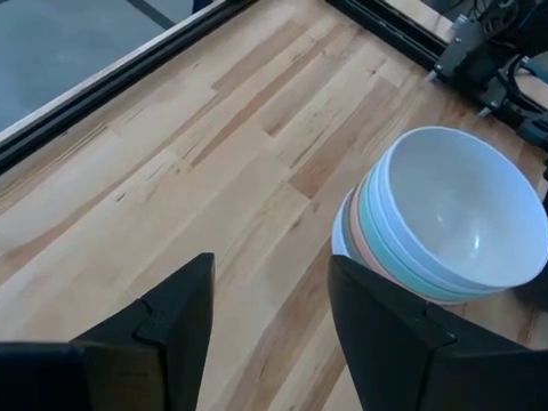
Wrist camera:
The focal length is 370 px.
Teleop here, how wide is the white top bowl seen at (460, 211) so I can set the jaws?

14.9 centimeters.

The white top bowl seen at (460, 211) is how far from the camera?

35.1 centimeters.

